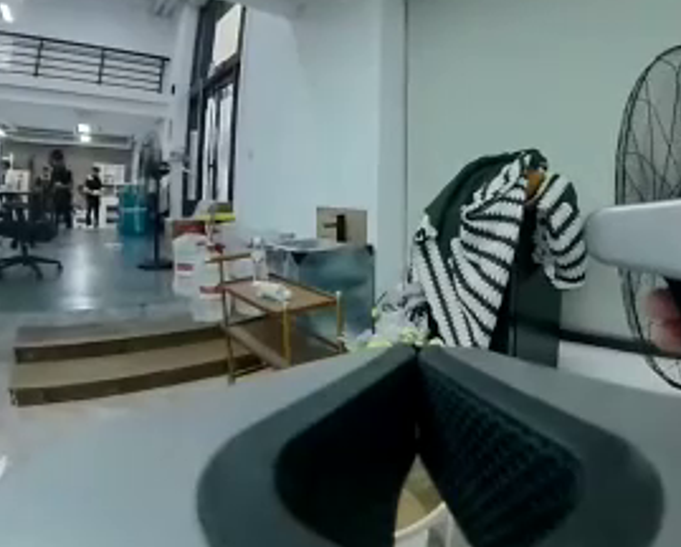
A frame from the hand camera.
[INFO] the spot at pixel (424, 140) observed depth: 209 centimetres
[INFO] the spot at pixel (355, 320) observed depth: 224 centimetres
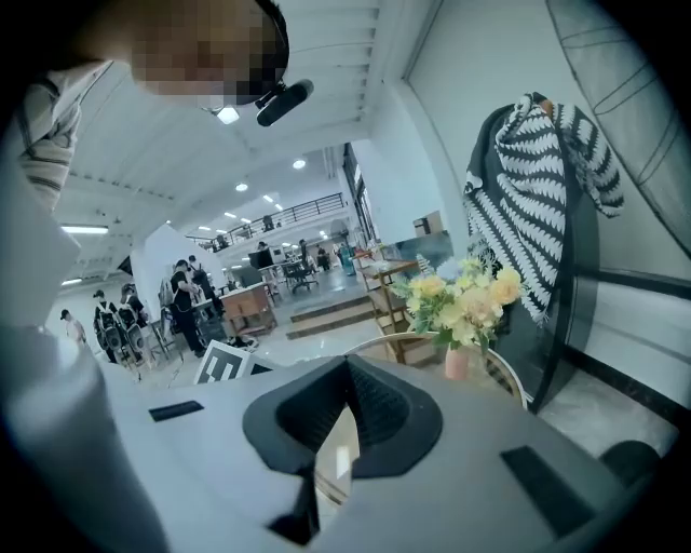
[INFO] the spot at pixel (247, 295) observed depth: 208 centimetres
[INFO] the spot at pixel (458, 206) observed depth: 125 centimetres
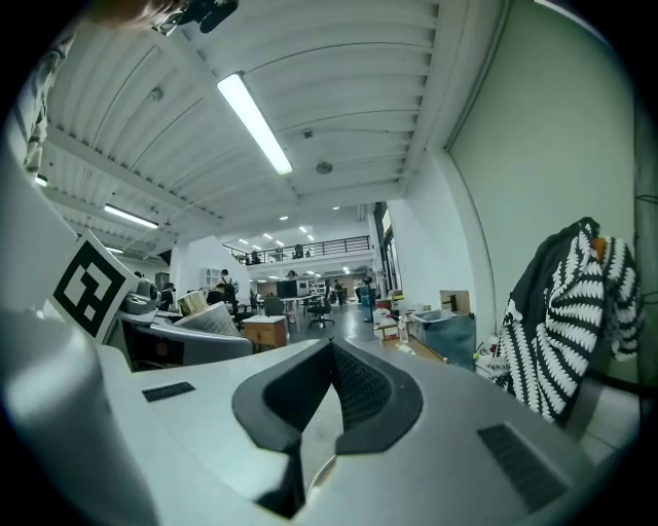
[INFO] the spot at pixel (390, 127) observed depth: 139 centimetres
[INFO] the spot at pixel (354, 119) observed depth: 130 centimetres
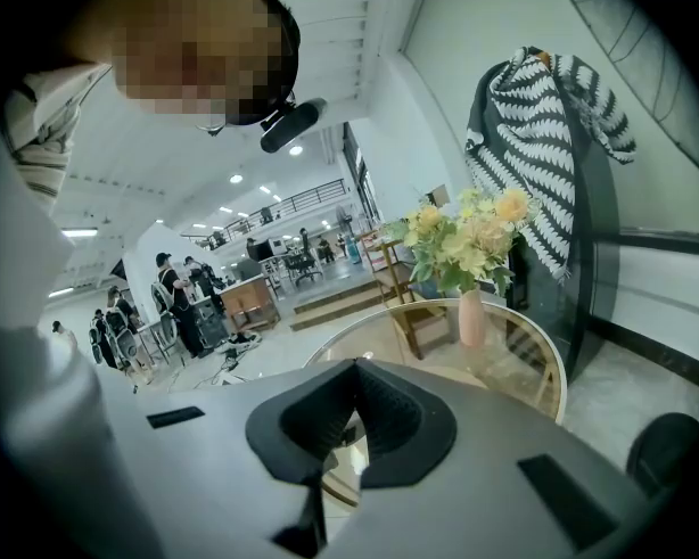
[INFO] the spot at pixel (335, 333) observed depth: 159 centimetres
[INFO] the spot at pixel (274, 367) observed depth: 135 centimetres
